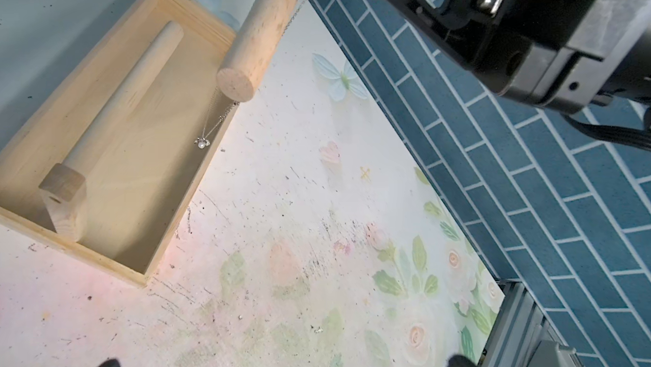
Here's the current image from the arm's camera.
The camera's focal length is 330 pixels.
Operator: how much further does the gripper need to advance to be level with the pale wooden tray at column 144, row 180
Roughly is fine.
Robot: Close to 24 centimetres.
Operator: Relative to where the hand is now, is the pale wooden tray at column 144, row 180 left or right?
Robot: Left, I think.
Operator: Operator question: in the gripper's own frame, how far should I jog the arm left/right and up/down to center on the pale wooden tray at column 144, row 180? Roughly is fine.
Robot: The gripper should go 15 centimetres left and 7 centimetres down.
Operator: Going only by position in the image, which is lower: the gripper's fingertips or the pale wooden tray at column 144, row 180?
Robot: In the image, the gripper's fingertips appear lower than the pale wooden tray at column 144, row 180.
